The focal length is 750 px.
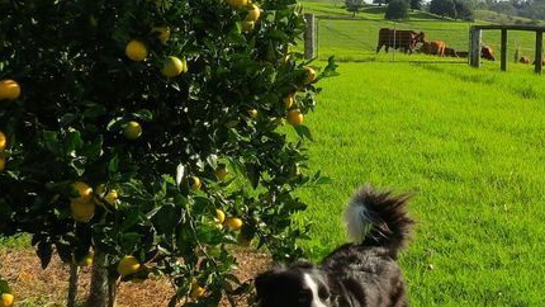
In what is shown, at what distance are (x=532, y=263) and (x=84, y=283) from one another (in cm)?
345

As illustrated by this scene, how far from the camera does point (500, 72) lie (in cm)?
1832

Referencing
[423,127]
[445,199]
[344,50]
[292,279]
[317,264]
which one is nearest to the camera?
[292,279]

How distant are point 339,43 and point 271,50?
38.7m

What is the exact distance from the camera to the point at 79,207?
3.34m

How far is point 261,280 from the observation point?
352cm

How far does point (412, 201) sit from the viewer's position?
7.28 metres

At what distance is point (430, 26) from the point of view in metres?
43.9

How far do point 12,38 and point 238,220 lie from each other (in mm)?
1375

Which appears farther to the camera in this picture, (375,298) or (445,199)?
(445,199)

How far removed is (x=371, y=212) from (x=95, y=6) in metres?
1.90

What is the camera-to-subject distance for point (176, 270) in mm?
3873

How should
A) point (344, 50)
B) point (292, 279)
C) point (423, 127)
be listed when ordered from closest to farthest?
point (292, 279)
point (423, 127)
point (344, 50)

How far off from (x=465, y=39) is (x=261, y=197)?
1581 inches

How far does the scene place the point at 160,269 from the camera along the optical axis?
13.0 feet

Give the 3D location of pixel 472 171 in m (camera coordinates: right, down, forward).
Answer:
(2.28, 0.21, 8.31)

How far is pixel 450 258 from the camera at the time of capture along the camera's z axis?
5.82m

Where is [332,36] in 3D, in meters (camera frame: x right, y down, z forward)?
(3.72, -7.16, 45.64)

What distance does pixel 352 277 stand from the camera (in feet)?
12.7

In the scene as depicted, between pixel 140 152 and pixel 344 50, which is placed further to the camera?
pixel 344 50

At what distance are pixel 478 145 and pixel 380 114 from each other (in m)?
2.70

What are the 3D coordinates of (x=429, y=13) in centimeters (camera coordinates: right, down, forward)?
(1147, -1034, 5381)

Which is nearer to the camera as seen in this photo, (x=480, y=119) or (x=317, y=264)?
(x=317, y=264)
